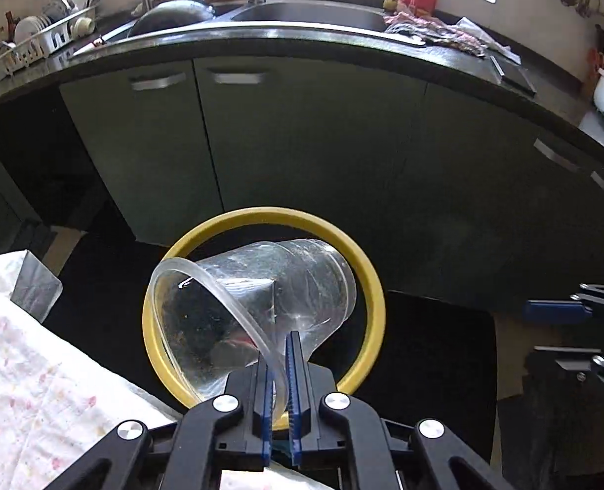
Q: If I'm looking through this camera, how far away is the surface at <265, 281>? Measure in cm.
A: I'd say 13.5 centimeters.
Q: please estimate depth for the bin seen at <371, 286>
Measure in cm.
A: The bin seen at <371, 286> sits about 29.7 centimeters away.
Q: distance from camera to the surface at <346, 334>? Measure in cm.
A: Looks like 31.0 centimeters.
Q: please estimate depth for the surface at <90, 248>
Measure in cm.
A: About 107.4 centimeters from the camera.
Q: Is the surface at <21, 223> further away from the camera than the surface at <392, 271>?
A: yes
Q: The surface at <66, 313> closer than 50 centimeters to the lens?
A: no
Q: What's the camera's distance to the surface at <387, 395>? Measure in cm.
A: Looks like 80.5 centimeters.
